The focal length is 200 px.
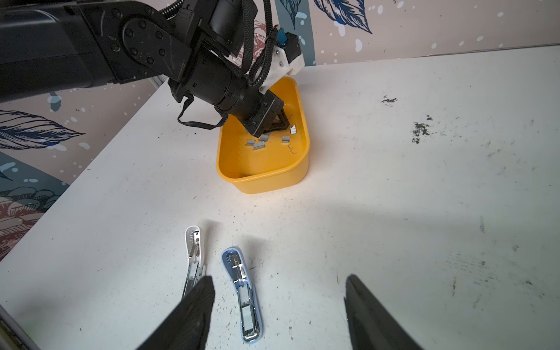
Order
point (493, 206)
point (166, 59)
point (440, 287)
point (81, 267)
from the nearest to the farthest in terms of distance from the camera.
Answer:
1. point (166, 59)
2. point (440, 287)
3. point (493, 206)
4. point (81, 267)

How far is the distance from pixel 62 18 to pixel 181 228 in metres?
0.299

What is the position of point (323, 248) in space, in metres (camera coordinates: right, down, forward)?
(0.064, 0.102, 0.282)

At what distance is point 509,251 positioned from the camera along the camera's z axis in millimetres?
226

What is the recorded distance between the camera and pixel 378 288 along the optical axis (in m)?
0.240

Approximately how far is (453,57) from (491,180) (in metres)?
0.290

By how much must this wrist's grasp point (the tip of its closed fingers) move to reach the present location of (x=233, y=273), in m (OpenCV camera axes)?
(-0.061, 0.079, 0.173)

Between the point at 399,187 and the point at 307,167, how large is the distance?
14.2 cm

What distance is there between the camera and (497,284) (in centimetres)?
21.4

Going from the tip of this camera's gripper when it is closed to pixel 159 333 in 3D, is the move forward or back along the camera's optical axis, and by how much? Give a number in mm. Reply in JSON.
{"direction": "back", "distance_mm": 33}

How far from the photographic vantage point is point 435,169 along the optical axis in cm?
30.0

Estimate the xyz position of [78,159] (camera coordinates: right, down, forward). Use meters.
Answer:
(-0.624, -0.035, 0.609)

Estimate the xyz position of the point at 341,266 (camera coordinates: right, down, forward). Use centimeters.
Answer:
(8.4, 11.8, 26.3)

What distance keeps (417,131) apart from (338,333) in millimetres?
320

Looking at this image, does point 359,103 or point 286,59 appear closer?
point 286,59

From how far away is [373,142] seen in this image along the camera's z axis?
35.6 centimetres

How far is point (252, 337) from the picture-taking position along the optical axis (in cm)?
24.1

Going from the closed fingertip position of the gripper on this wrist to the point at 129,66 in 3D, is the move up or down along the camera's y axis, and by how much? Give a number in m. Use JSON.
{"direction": "up", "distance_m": 0.145}

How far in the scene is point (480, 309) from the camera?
208 millimetres

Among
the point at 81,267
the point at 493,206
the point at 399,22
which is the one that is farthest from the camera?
the point at 399,22

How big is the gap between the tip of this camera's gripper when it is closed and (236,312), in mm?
223

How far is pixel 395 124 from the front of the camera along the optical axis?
0.364 metres

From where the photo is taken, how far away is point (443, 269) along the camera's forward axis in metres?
0.233

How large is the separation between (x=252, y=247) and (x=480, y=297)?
27.9cm

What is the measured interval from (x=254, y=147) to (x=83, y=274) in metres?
0.395

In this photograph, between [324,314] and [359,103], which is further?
[359,103]

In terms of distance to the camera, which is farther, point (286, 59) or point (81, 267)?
point (81, 267)
